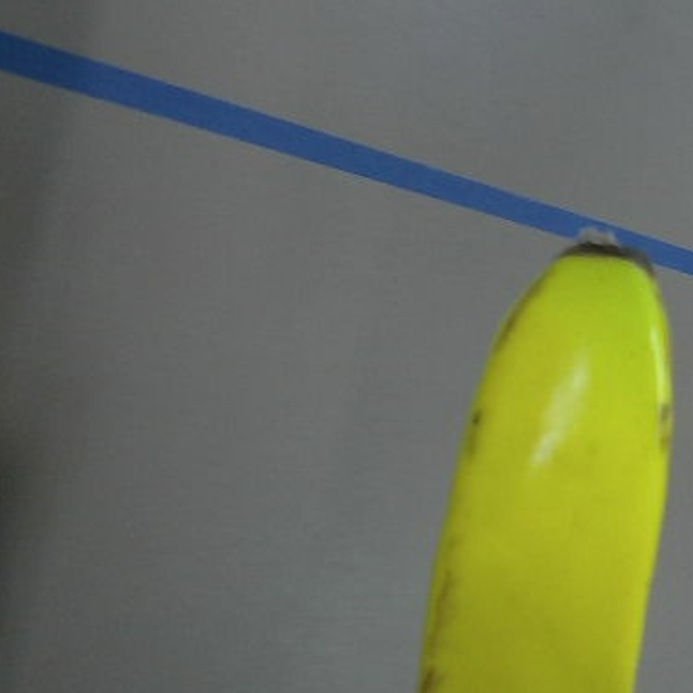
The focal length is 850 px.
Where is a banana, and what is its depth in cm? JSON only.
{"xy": [545, 560], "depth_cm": 12.3}
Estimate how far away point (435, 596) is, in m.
0.131
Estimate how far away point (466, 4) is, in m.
0.295
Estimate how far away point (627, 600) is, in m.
0.127
